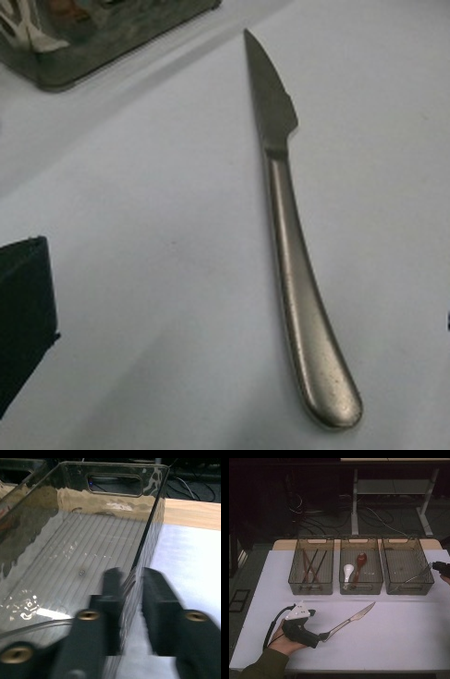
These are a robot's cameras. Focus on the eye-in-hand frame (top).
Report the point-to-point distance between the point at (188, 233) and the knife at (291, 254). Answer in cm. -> Approximately 4.0 cm.
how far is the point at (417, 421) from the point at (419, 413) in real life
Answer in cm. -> Approximately 0.3 cm.
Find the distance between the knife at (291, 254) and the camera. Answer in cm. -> Approximately 15.5 cm.
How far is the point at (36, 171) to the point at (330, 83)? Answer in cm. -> Approximately 16.9 cm.
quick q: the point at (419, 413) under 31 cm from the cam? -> Yes.
